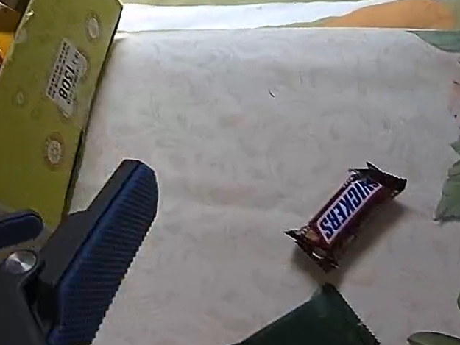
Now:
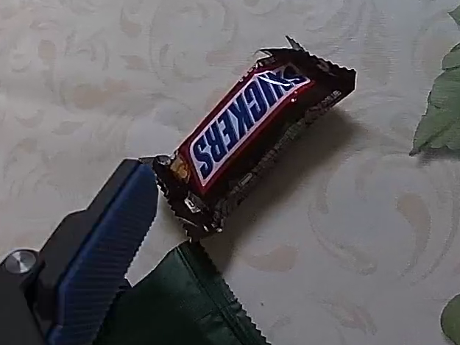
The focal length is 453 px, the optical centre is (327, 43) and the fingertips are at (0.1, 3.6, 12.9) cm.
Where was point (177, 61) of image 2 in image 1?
[290, 173]
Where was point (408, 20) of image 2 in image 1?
[429, 149]
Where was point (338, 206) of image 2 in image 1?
[398, 249]
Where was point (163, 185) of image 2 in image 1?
[300, 245]
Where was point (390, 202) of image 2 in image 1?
[426, 245]
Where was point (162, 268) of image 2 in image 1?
[315, 296]
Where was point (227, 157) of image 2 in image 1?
[341, 227]
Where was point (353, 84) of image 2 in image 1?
[404, 186]
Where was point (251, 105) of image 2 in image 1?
[352, 199]
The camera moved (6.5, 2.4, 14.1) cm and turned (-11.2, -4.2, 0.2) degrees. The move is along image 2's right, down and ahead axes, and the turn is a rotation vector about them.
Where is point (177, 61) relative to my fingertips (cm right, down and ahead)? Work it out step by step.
Match in image 1: (290, 173)
Lens distortion: small
Without the rotation = (290, 173) rotated by (11.2, 4.2, -0.2) degrees = (324, 81)
Parallax in x = 324 − 177 = 147 px
Pixels from centre = 324 − 327 = -3 px
Depth = (focal length × move right − pixels from centre × move ahead) ÷ parallax = (453 × 6.5 − (-3) × 14.1) ÷ 147 = (2944.5 − (-42.3)) ÷ 147 = 2986.8 ÷ 147 = 20.3 cm
Right of the camera ≈ -7.0 cm
Down from the camera ≈ 0.8 cm
Offset = (right, down, depth) − fingertips = (-7.0, 0.8, 20.3) − (0.1, 3.6, 12.9) = (-7.1, -2.8, 7.4) cm
Between the fingers? no
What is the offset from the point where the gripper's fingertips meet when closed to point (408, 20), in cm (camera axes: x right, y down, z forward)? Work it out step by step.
Match in image 1: (429, 149)
Lens distortion: too large to triangulate
Depth ≈ 17.6 cm
Right of the camera = (x − centre x) × depth ÷ focal length = (408 − 327) × 17.6 ÷ 453 = 3.1 cm
Down from the camera = (y − centre y) × depth ÷ focal length = (20 − 43) × 17.6 ÷ 453 = -0.9 cm
Offset = (right, down, depth) − fingertips = (3.1, -0.9, 17.6) − (0.1, 3.6, 12.9) = (3.0, -4.5, 4.7) cm
Between the fingers? no
